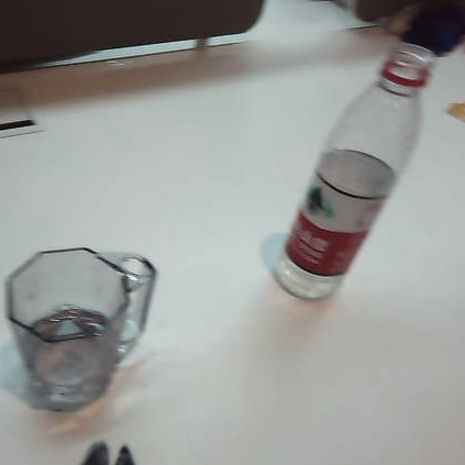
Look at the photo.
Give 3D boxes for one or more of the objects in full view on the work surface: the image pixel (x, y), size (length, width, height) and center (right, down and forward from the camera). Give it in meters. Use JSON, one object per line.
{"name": "clear glass mug", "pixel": [74, 314], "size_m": [0.097, 0.075, 0.104], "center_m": [-0.106, 0.075, 0.346]}

